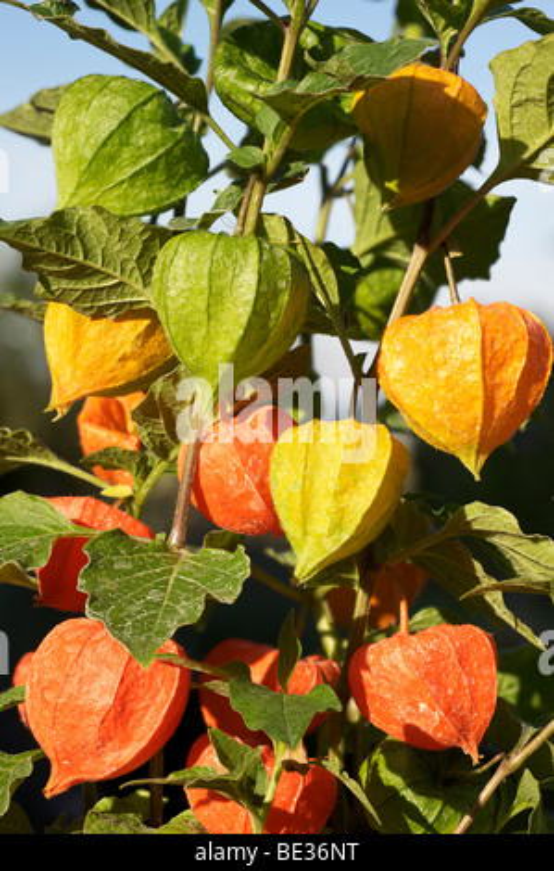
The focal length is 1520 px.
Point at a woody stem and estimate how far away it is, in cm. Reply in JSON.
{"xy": [186, 493], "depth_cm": 47.7}
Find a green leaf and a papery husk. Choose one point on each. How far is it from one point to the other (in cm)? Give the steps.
Green leaf: at (154, 588), depth ~ 44.4 cm
Papery husk: at (336, 488), depth ~ 45.5 cm
Difference in the image plane ~ 6.1 cm
Depth difference = 45.5 - 44.4 = 1.1 cm
Total distance = sqrt(difference in the image plane**2 + depth difference**2) = sqrt(6.1**2 + 1.1**2) = 6.2 cm
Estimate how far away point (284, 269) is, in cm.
45.1
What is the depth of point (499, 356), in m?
0.47
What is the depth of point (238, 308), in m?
0.45
